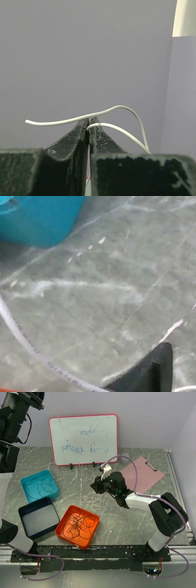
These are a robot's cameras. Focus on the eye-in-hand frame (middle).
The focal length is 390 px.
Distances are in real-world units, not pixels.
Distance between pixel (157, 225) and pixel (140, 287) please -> 0.05 meters
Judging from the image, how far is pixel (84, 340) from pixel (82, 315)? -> 0.02 meters
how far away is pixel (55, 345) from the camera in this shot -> 0.31 meters
